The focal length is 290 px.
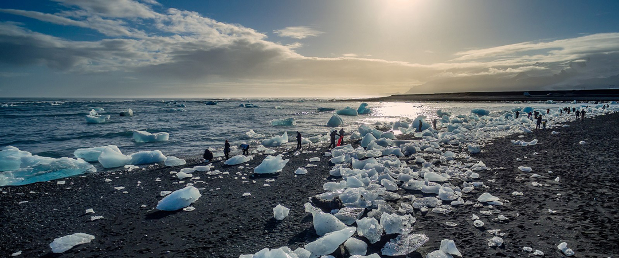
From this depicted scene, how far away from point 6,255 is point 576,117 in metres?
35.7

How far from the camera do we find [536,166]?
9.39 m

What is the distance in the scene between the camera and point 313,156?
1350 cm

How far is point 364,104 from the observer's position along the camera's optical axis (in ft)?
162

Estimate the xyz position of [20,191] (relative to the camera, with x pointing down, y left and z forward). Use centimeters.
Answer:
(186, 857, 862)

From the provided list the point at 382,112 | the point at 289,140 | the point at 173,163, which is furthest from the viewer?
the point at 382,112

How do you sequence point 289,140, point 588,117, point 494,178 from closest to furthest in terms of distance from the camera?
point 494,178
point 289,140
point 588,117

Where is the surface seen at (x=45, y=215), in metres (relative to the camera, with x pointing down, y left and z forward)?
(2.01, 6.15, 6.76)

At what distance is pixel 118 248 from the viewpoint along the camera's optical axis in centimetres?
511

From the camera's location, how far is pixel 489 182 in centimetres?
809

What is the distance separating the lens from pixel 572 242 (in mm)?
4633

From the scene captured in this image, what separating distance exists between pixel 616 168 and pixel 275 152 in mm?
12525

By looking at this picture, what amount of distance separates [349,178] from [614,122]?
957 inches

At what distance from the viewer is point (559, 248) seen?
14.7ft

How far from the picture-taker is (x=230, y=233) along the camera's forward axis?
5.62m

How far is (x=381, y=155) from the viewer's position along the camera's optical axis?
1273cm

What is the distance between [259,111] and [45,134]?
34117 millimetres

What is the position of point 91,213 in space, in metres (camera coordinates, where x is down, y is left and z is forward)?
(1.97, 5.06, 6.76)

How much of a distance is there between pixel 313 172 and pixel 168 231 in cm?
543

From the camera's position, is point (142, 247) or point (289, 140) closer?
point (142, 247)

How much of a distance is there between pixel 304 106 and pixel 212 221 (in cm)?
7279

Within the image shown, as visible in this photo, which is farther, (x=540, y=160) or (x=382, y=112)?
(x=382, y=112)

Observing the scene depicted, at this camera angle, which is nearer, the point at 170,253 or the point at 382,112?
the point at 170,253
